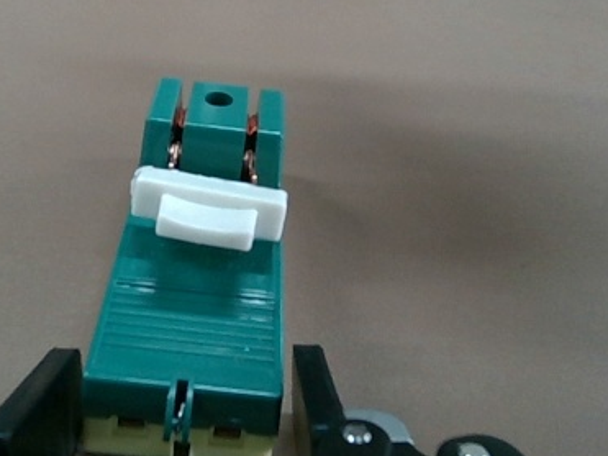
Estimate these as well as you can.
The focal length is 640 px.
lateral correction for the white lever @ (207, 212): 0.006 meters to the right
gap fingertips the switch @ (197, 305): 0.029 meters
vertical end effector jog to the white lever @ (207, 212) in wrist frame: 0.047 meters up
